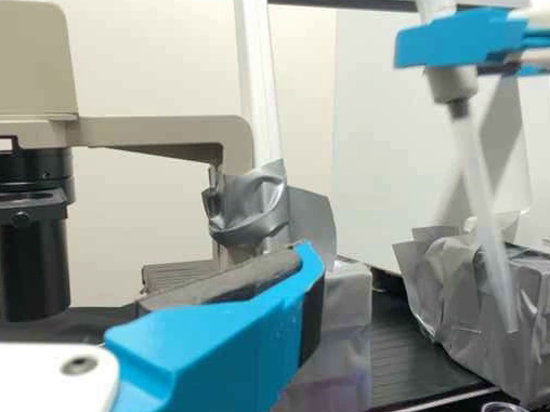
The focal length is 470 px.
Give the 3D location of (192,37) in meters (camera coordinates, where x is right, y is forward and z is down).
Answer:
(-0.200, 1.127, -0.409)

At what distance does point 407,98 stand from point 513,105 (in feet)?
0.456

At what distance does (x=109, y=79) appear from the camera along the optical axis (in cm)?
108.2

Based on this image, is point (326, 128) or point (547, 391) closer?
point (547, 391)

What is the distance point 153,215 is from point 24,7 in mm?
916

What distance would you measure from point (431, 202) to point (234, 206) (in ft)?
1.091

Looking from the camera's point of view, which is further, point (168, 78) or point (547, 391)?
point (168, 78)

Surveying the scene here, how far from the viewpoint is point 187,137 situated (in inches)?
12.55

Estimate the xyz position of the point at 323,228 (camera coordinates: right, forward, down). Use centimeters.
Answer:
(3.1, 30.4, 1.4)

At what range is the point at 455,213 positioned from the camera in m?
0.557

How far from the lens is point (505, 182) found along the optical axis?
502 mm

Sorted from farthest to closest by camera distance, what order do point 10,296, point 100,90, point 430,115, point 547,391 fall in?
point 100,90, point 430,115, point 547,391, point 10,296

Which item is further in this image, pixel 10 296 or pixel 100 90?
pixel 100 90

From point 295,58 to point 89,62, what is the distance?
1.667 ft

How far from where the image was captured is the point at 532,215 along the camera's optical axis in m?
0.453

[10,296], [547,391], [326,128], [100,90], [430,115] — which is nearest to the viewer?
[10,296]

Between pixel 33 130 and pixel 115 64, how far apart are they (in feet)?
2.899

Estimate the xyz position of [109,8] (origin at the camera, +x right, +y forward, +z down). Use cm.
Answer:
(-37.8, 106.3, -45.6)

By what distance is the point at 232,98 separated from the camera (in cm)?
117.4

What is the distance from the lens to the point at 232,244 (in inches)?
13.25

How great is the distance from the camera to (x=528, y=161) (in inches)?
17.81

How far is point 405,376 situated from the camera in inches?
17.78

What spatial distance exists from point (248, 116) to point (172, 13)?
2.913 feet
